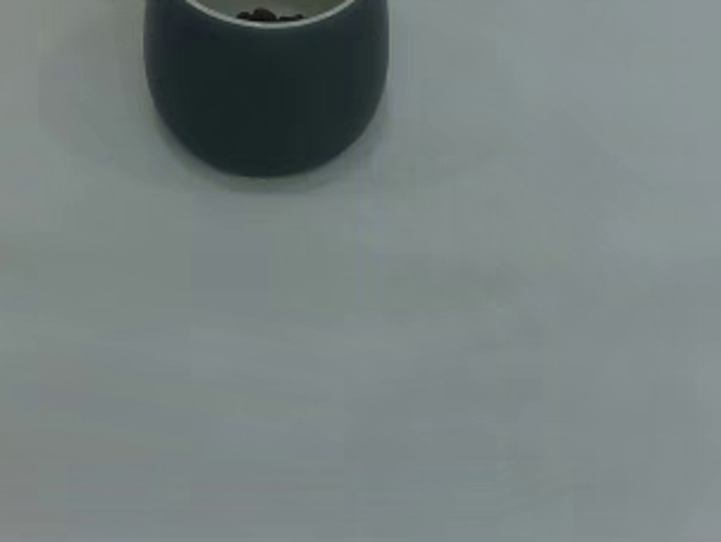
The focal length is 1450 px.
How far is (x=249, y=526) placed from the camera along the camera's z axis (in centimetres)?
47.5

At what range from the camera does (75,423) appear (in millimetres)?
491

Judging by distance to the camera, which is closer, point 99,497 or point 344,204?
point 99,497

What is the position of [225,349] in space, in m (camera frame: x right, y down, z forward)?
(-0.047, 0.028, 0.506)

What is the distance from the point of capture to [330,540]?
473 millimetres

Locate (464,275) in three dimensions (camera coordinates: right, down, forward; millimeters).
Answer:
(37, 2, 522)

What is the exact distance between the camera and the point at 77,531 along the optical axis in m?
0.473

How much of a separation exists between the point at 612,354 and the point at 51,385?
0.639ft

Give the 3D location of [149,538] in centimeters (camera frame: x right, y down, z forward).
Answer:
(-6.9, 8.7, 47.2)

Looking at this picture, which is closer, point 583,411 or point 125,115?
point 583,411

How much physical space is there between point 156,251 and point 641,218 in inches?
6.99

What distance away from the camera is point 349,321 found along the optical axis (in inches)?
20.16

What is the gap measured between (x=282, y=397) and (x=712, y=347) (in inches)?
5.95

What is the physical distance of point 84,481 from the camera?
1.579ft

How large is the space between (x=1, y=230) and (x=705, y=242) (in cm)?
25.6

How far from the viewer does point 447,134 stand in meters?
0.551

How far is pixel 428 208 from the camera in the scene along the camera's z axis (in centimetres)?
53.5

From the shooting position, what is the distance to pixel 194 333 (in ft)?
1.669

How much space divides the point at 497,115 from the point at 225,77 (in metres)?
0.110

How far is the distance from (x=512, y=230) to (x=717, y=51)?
11.8 centimetres
